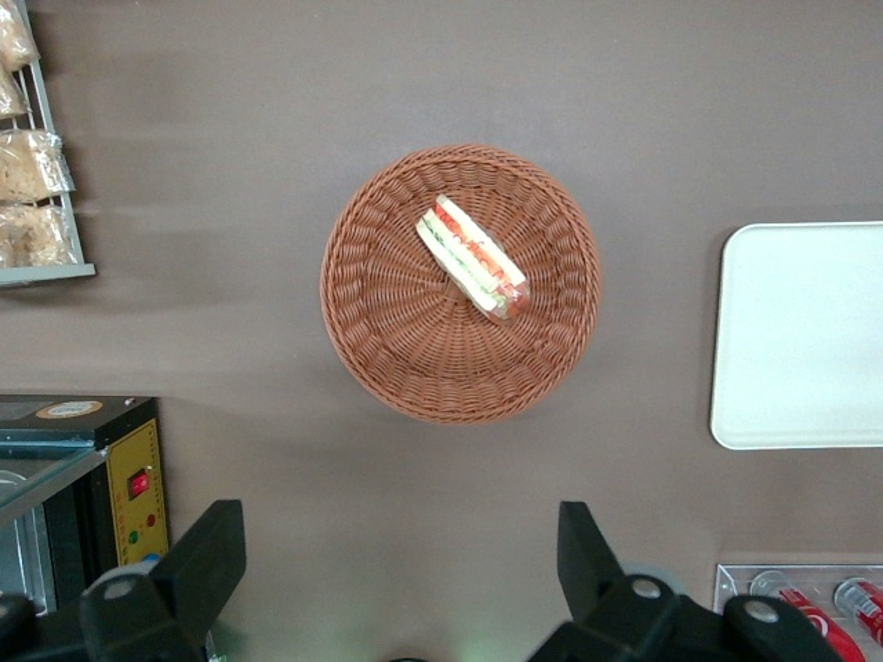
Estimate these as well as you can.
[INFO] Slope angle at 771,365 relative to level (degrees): 0
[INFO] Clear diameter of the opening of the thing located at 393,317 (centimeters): 27.4
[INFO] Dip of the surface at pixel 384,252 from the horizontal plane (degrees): 3
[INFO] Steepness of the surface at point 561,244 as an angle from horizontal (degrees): 60
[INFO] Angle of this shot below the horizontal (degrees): 80
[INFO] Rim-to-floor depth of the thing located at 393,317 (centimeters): 4.6
